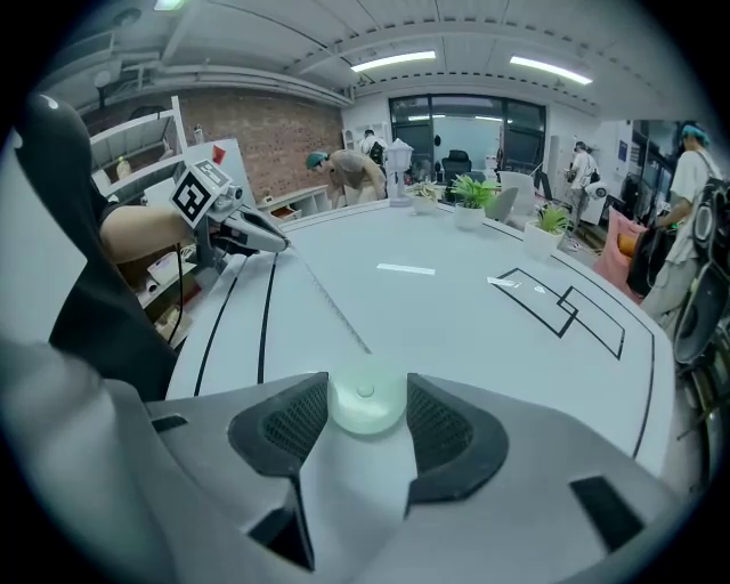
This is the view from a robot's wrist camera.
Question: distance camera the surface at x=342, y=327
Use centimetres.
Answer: Looks like 15.9 centimetres.

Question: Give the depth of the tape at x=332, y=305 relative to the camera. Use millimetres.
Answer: 185 millimetres, roughly.

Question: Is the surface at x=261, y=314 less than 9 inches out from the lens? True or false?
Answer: true

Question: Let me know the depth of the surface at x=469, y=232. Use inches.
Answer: 11.6 inches or so.

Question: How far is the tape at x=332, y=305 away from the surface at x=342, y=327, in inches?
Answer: It's about 1.4 inches.

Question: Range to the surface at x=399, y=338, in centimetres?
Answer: I'd say 14.3 centimetres.

